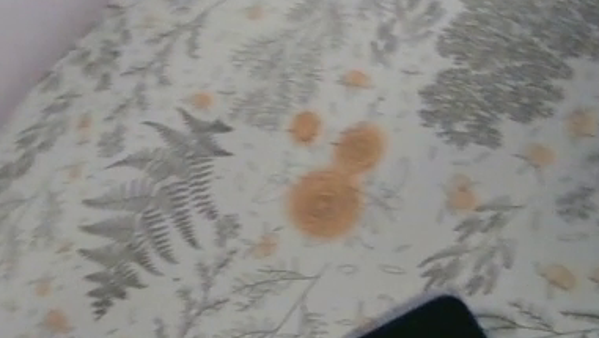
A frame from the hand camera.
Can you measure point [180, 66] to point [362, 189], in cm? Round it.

Approx. 17 cm.

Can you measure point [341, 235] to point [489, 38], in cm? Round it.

Approx. 15 cm.

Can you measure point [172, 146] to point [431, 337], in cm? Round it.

Approx. 21 cm.

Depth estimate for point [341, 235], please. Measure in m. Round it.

Approx. 0.41 m.

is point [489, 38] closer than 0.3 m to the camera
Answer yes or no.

No.

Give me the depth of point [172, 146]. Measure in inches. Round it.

Approx. 19 in.

